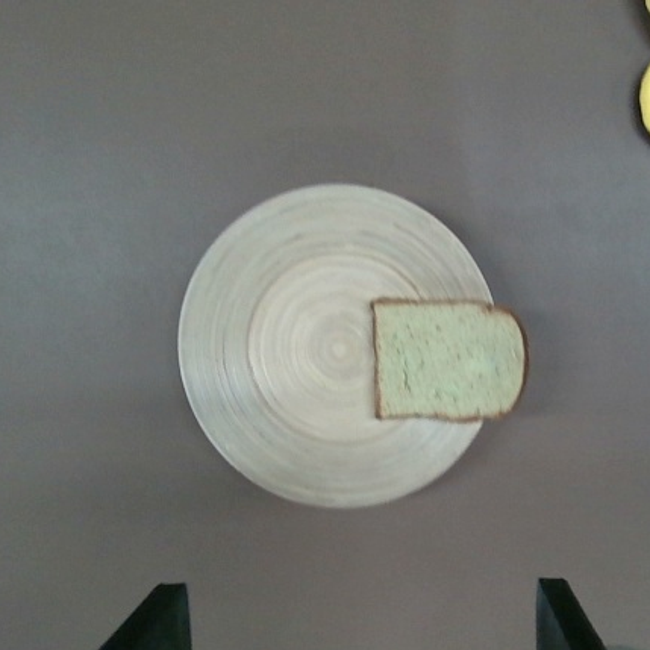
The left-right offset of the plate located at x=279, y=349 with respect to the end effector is 112 mm left.
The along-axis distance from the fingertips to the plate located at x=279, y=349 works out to 418 mm.
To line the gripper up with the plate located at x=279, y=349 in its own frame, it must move 46 mm up.
